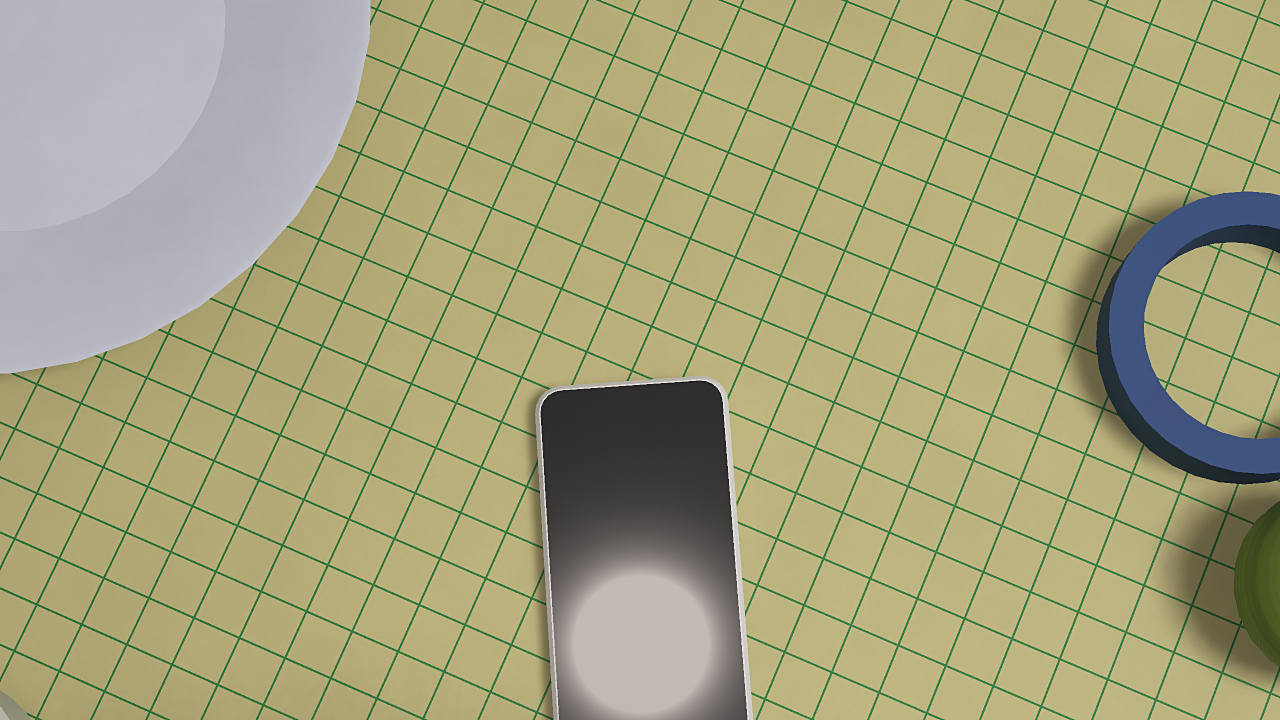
The scene depth at the point at <318, 302> is 79 cm.
The point at <33, 123> lies at roughly 80 cm from the camera.
The scene depth at the point at <1121, 323> is 76 cm.
From the lens, the point at <553, 617> is about 76 cm away.
The depth of the point at <1107, 151> is 80 cm.
The camera is separated from the point at <879, 442> by 78 cm.
Looking through the camera, the point at <1211, 365> is about 78 cm away.
